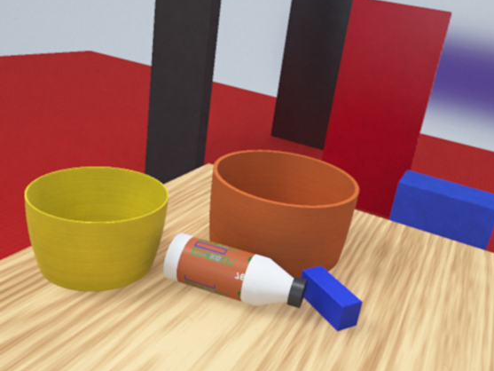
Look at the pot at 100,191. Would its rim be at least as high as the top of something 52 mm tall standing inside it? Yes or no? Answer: Yes.
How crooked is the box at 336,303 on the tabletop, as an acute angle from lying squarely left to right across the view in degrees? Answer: 61 deg.
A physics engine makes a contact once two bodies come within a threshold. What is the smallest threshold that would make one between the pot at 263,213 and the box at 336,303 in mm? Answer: 18 mm.
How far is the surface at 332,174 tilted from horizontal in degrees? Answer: 89 deg.
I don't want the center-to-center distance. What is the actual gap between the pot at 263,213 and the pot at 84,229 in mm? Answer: 59 mm.
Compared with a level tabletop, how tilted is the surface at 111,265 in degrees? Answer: 81 deg.
